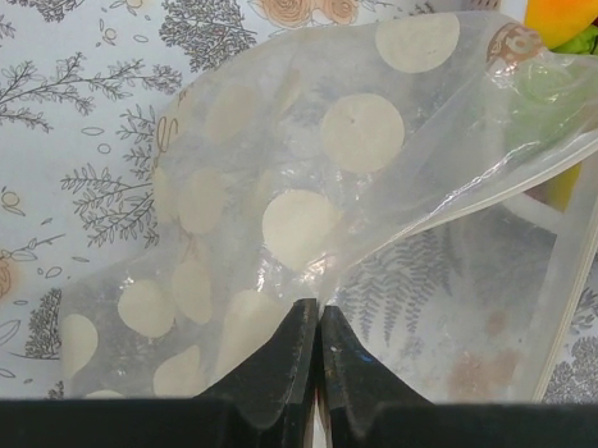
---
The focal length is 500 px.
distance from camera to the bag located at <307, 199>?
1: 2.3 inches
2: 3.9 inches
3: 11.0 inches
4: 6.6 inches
4
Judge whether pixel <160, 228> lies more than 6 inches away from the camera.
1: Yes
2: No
1
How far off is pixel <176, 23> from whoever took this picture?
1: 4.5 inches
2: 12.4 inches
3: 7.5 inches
2
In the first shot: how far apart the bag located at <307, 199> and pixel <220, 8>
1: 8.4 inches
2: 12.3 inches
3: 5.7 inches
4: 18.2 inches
1
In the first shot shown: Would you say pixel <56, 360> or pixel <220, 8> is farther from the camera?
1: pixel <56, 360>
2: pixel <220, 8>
2
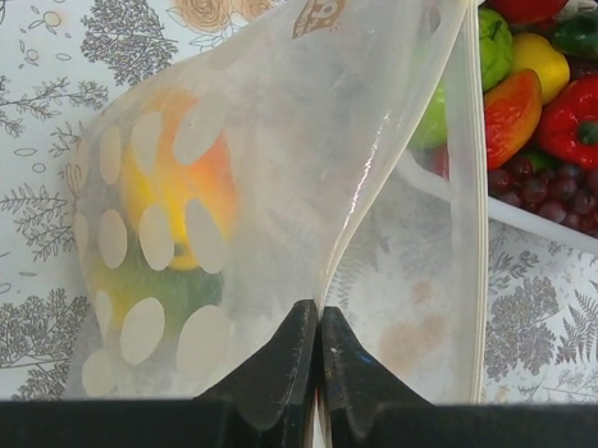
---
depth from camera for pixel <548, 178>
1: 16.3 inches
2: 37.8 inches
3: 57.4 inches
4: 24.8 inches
1
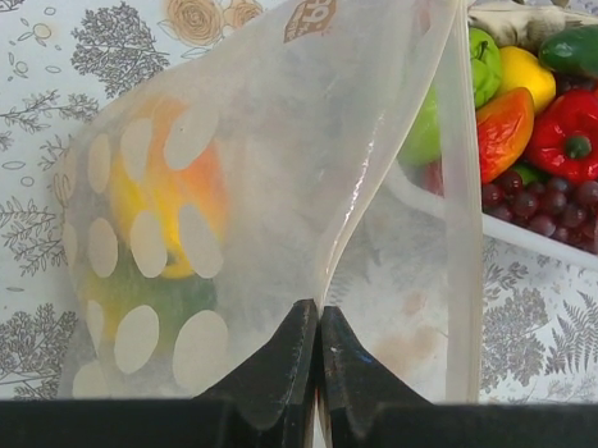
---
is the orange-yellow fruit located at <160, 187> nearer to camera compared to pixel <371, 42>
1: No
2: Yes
1
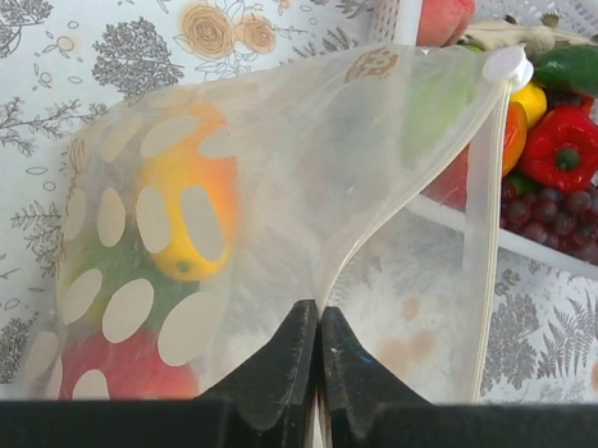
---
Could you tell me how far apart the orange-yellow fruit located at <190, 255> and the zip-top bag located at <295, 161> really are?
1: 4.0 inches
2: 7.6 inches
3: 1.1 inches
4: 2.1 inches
4
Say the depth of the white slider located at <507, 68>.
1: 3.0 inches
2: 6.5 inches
2
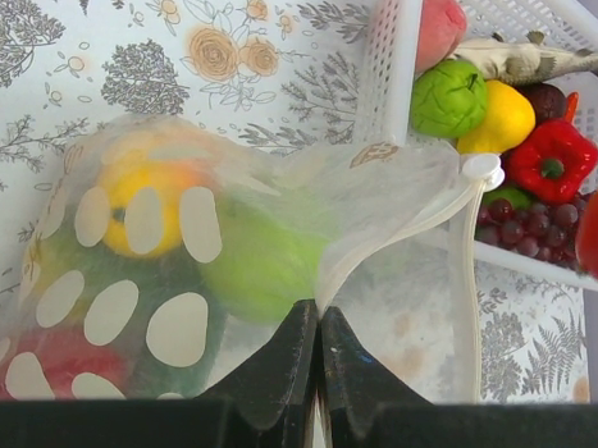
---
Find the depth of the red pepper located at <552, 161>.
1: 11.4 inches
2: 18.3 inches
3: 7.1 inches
2
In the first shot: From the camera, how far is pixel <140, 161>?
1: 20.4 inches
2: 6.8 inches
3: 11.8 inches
3
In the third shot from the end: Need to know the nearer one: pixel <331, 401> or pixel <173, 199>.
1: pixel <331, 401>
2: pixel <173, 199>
1
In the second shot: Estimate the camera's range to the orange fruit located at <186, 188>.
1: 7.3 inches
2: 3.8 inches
1
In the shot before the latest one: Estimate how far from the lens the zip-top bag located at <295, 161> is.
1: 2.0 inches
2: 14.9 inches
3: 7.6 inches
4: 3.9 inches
3
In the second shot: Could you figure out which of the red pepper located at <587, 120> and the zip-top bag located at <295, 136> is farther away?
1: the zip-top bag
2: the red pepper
2
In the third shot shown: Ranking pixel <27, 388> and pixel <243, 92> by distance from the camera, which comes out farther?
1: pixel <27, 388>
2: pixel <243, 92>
1
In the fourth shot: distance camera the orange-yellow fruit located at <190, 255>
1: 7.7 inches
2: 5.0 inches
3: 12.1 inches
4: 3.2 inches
1
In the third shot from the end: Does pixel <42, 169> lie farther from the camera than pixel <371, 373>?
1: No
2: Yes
2
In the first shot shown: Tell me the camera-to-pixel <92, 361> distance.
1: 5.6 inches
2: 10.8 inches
2
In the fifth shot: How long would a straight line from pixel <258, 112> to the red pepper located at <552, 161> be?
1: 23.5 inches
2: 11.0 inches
2
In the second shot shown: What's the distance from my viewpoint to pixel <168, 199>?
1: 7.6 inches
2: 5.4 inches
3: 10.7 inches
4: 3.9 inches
1
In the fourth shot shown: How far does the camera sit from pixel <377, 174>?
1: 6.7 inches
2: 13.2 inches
1
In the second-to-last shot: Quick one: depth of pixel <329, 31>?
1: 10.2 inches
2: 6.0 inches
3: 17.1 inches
3
